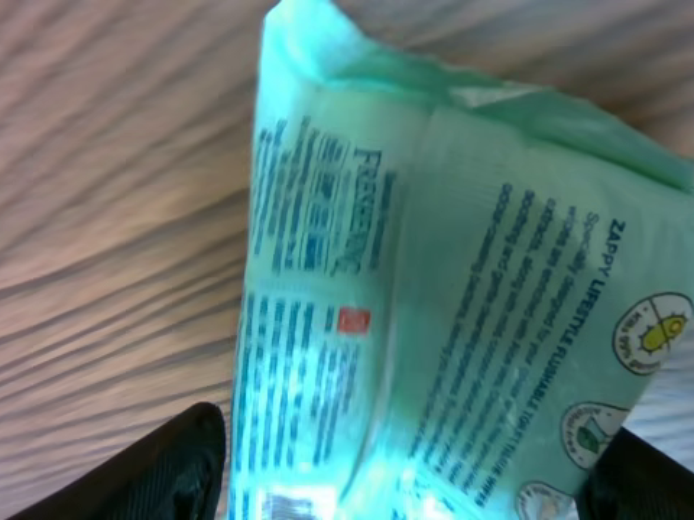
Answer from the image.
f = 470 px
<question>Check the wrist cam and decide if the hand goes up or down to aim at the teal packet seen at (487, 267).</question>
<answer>up</answer>
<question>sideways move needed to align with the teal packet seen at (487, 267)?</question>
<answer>right 1.5 cm</answer>
